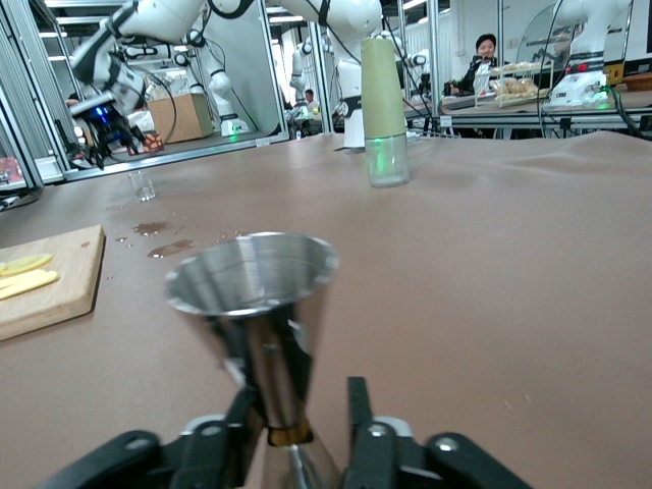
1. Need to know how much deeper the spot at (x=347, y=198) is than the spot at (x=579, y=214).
217 mm.
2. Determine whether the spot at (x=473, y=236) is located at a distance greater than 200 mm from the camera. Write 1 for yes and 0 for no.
1
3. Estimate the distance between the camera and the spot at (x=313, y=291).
110 mm.
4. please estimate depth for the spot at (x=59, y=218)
860 mm.
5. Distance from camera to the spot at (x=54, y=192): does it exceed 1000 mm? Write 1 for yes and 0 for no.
1
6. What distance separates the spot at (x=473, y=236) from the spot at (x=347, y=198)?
271 mm.
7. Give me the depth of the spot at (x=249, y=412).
132 mm.
